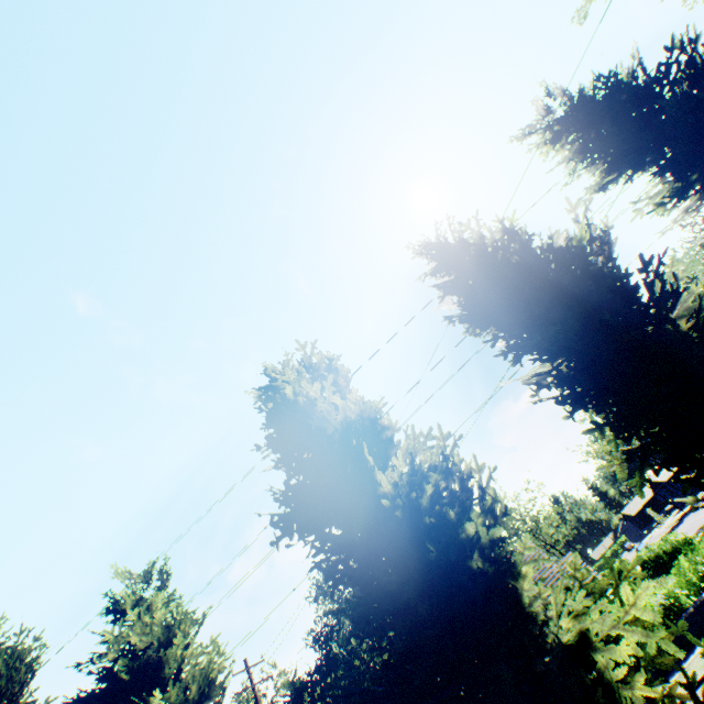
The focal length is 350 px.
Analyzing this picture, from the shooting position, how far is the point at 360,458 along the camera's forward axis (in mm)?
6438

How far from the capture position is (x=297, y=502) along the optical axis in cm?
643

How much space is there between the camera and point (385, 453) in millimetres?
7469

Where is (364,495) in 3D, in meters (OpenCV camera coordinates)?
(0.22, 2.48, 6.09)

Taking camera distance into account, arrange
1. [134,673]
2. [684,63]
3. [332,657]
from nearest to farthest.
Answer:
[134,673] → [684,63] → [332,657]

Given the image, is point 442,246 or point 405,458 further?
point 442,246

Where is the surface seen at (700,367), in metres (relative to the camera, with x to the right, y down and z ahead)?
(5.29, 0.24, 5.34)

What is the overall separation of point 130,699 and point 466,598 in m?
6.59

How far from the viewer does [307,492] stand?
627 centimetres

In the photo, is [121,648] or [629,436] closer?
[629,436]

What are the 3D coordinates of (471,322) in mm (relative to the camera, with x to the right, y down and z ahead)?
(2797, -683, 8250)

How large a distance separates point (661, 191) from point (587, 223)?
176 inches

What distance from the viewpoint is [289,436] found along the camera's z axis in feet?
25.4

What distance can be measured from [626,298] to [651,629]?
5.04 metres

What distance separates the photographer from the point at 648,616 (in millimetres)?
3943

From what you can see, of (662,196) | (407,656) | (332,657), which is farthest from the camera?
(332,657)

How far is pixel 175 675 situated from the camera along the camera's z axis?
22.7 feet

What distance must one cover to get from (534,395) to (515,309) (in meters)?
1.86

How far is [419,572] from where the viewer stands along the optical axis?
5.46 meters

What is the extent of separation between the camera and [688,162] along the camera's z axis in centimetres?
741

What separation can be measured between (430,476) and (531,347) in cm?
348

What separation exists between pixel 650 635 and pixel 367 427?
4634 mm

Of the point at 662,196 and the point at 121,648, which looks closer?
the point at 121,648
